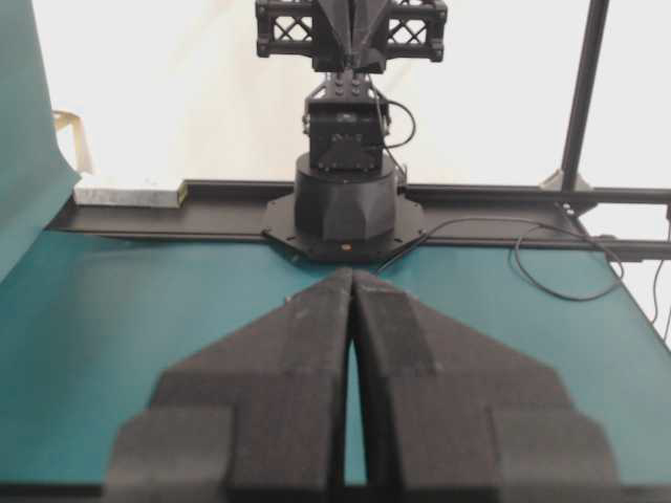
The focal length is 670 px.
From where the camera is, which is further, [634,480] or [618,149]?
[618,149]

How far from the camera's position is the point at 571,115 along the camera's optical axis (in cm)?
96.7

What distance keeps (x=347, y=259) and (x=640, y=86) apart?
0.65 meters

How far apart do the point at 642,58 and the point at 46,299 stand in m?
0.95

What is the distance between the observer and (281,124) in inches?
45.87

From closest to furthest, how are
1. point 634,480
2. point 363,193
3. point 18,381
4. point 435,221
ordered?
point 634,480 < point 18,381 < point 363,193 < point 435,221

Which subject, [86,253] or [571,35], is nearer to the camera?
[86,253]

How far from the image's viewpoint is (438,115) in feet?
3.76

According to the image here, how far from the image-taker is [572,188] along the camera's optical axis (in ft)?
3.12

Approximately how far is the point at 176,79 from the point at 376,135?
1.707ft

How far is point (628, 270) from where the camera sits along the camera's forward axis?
0.81m

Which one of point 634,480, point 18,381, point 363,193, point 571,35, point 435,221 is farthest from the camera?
point 571,35

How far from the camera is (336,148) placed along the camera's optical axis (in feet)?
2.48

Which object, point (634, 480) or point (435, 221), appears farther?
point (435, 221)

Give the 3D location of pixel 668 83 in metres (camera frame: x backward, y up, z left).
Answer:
(-1.075, 0.269, -0.559)

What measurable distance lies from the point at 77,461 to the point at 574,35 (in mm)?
949

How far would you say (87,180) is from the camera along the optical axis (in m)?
0.90

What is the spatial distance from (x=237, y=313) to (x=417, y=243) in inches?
9.35

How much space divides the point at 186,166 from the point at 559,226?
675mm

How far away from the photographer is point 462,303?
69.0 centimetres

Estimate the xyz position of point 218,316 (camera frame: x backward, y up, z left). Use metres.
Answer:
(-0.668, -0.068, 0.105)

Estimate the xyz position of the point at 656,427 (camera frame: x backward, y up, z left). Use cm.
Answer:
(-53.6, -14.4, -27.0)

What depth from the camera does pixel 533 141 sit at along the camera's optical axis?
45.55 inches
